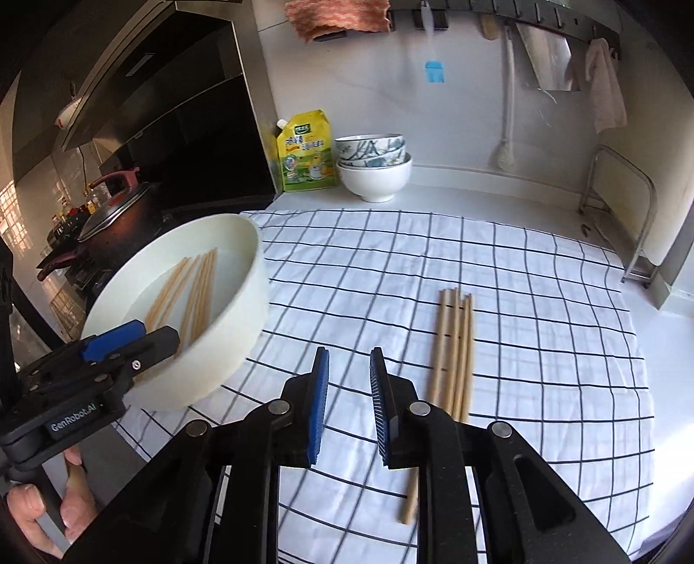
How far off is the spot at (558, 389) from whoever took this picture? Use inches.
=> 7.2 inches
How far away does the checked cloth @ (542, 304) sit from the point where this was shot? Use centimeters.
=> 25.3 centimeters
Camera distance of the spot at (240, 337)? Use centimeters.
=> 23.0 centimeters
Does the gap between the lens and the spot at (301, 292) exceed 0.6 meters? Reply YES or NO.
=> NO
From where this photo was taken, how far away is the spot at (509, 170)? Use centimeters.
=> 40.1 centimeters
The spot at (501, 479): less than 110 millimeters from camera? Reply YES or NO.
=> YES
